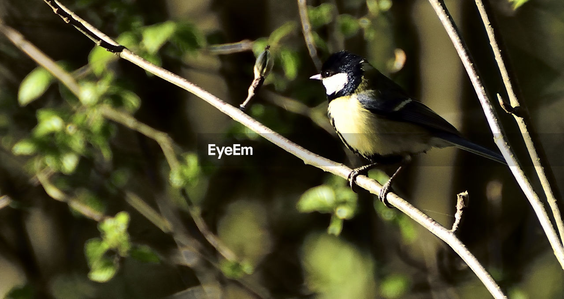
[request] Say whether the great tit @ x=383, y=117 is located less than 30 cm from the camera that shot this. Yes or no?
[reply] no
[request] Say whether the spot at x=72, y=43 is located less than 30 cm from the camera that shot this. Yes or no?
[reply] no
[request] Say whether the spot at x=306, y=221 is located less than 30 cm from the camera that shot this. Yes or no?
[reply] no
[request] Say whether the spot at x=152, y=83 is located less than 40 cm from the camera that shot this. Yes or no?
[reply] no
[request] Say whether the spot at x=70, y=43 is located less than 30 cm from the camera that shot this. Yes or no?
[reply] no
